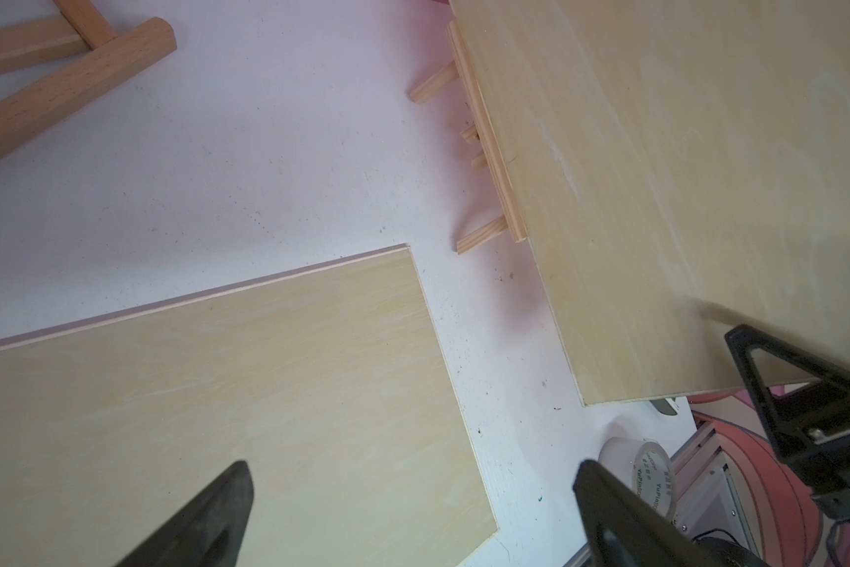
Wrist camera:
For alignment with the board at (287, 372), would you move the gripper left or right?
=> left
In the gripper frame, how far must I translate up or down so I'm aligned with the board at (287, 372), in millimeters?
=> down by 100 mm
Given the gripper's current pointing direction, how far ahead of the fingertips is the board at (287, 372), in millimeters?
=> about 165 mm
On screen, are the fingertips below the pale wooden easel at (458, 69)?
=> yes
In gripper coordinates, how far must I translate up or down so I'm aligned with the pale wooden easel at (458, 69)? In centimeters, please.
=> up by 12.9 cm
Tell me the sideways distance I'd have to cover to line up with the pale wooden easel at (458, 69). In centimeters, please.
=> right by 5.2 cm
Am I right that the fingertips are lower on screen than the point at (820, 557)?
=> no
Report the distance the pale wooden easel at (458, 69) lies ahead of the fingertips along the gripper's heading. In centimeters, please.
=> about 37.3 cm
